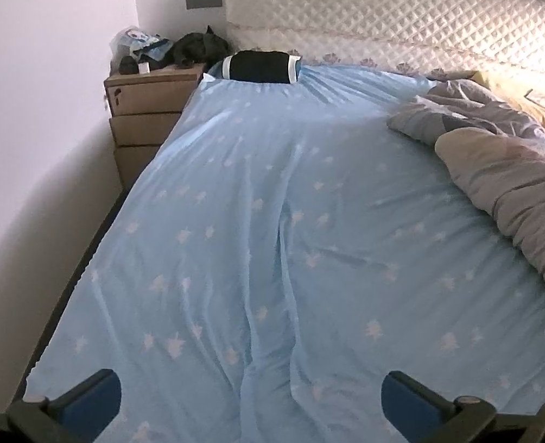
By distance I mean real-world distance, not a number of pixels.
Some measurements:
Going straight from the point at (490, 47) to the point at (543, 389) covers 152 cm.
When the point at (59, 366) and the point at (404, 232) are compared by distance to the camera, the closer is the point at (59, 366).
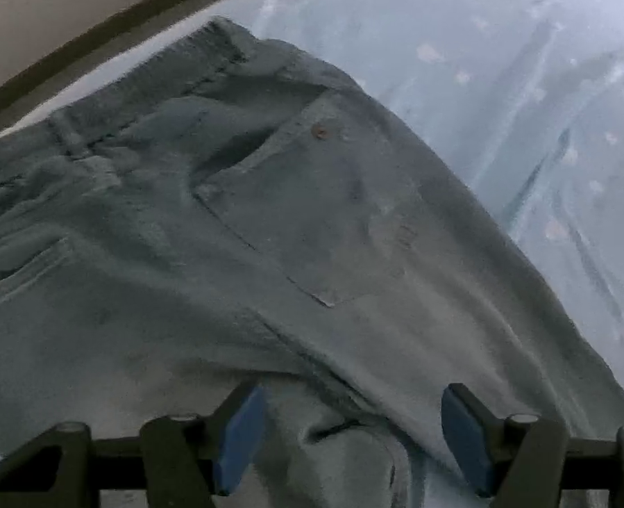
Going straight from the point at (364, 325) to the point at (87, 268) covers 22 cm.
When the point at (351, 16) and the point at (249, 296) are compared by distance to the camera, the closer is the point at (249, 296).
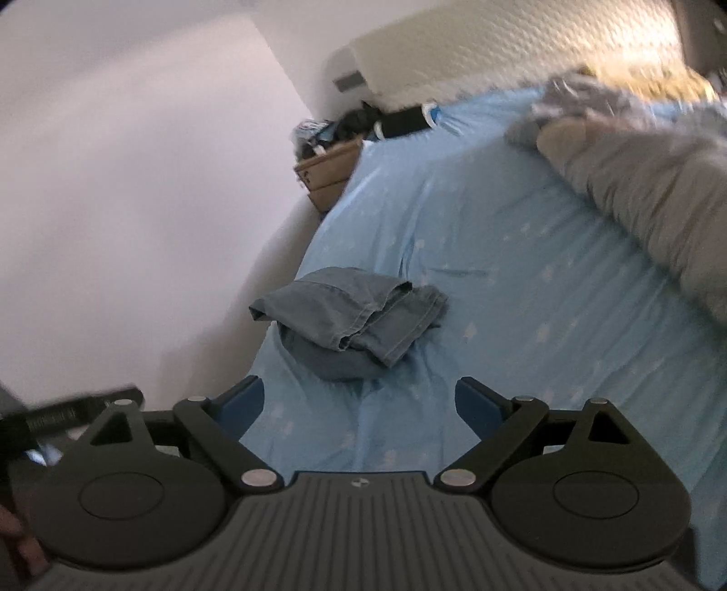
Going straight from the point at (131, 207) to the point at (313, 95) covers 133 cm.
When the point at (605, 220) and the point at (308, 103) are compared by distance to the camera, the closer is the point at (605, 220).
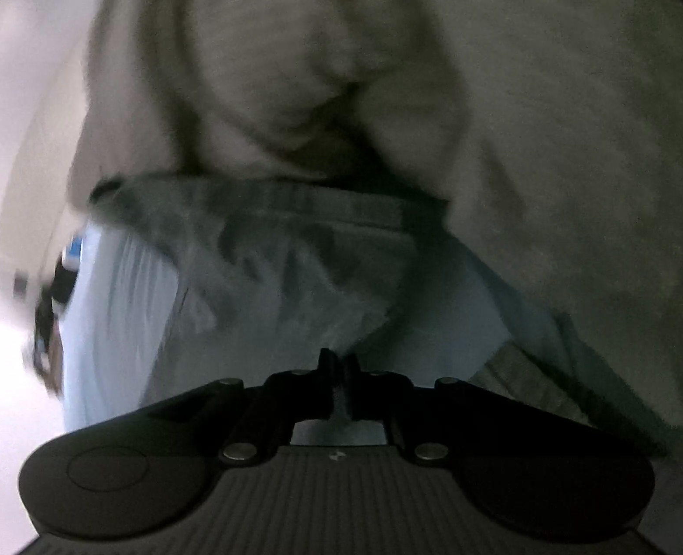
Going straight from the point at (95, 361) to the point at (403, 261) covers 62 cm.
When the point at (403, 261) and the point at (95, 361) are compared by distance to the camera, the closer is the point at (403, 261).
